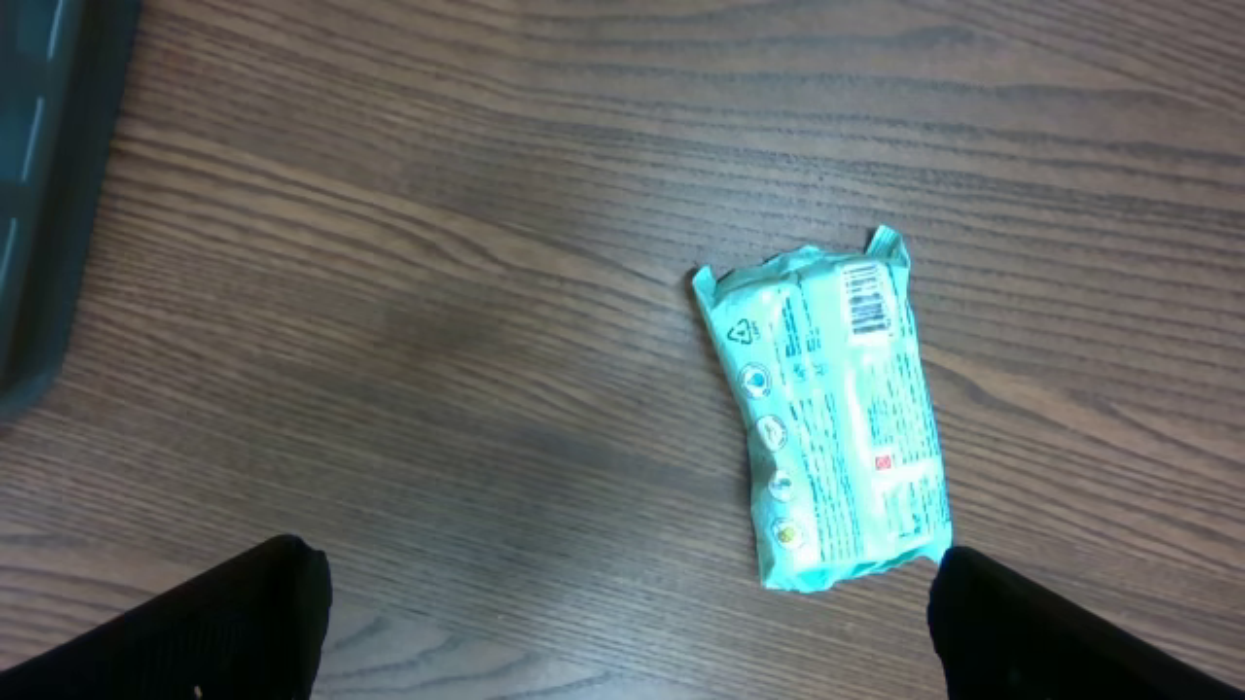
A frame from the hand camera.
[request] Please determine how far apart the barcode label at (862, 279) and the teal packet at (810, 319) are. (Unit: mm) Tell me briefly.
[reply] Straight-line distance, the barcode label at (862, 279) to the teal packet at (810, 319): 24 millimeters.
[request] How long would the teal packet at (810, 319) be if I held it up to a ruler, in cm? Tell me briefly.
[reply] Measured along its longest side, the teal packet at (810, 319) is about 12.1 centimeters.
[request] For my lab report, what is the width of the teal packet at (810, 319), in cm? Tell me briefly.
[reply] To fit around the teal packet at (810, 319), the fingers should spread 6.7 centimeters.
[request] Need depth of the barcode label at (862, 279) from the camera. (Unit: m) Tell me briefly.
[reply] The barcode label at (862, 279) sits 0.224 meters from the camera.
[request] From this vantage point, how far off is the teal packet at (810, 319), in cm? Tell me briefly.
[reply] The teal packet at (810, 319) has a depth from the camera of 22.3 centimeters.
